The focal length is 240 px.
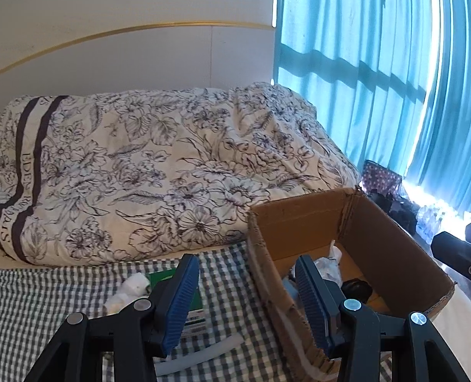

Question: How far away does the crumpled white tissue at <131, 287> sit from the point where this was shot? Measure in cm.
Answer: 37.1 cm

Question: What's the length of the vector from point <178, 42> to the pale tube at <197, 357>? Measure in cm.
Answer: 120.1 cm

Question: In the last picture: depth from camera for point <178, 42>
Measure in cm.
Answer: 96.4 cm

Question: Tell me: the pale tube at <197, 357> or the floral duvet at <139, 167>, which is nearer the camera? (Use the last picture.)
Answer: the pale tube

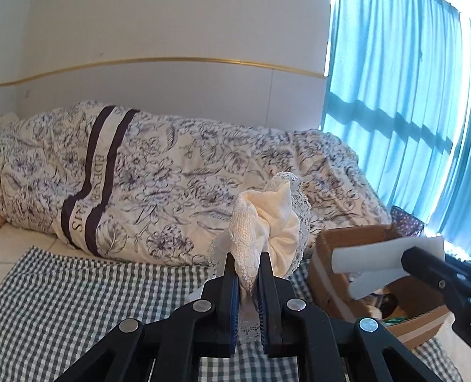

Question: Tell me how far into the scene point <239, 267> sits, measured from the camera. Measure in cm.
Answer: 10.1 cm

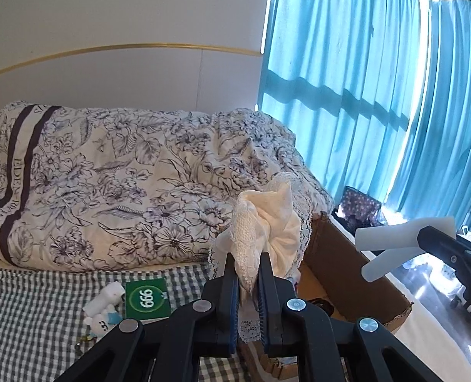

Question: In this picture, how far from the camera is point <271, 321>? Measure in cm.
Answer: 7.0 cm

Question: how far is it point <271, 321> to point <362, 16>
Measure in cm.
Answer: 192.5 cm

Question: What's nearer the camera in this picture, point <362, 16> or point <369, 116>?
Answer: point <362, 16>

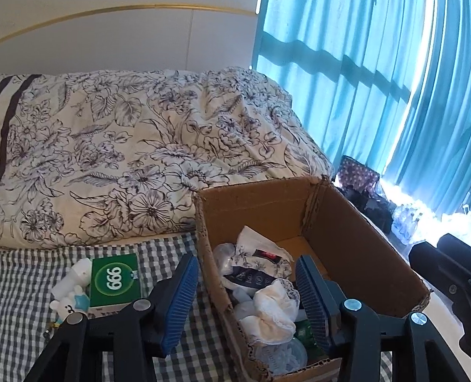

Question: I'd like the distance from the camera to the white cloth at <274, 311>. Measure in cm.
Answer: 20.8 cm

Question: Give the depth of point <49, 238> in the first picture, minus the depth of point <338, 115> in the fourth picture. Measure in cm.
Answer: -111.4 cm

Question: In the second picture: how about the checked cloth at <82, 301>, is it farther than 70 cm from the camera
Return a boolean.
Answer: false

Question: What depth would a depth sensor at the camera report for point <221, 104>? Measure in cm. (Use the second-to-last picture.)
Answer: 121.5 cm

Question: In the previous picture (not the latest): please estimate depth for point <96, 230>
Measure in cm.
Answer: 47.5 cm

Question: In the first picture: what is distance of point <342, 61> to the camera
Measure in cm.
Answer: 123.6 cm

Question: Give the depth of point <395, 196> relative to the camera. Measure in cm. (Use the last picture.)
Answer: 180.3 cm

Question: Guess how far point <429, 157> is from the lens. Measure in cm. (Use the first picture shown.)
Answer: 164.6 cm

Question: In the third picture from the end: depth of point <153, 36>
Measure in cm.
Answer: 104.7 cm

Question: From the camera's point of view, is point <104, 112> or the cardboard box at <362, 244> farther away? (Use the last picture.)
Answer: point <104, 112>

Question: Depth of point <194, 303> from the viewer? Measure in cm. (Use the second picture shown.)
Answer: 7.8 cm

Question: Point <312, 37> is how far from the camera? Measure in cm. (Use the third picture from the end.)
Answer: 111.0 cm

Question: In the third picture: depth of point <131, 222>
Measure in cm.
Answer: 50.3 cm

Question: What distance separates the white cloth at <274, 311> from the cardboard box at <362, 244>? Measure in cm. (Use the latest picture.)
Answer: 18.9 cm

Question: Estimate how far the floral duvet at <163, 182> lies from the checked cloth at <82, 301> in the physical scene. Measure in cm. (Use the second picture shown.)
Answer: 45.5 cm

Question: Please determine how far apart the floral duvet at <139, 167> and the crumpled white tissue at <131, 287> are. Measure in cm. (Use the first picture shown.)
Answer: 32.7 cm

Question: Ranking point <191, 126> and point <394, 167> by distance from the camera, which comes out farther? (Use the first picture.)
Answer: point <394, 167>

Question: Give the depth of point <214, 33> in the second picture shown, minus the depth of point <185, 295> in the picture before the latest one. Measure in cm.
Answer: 63.6 cm

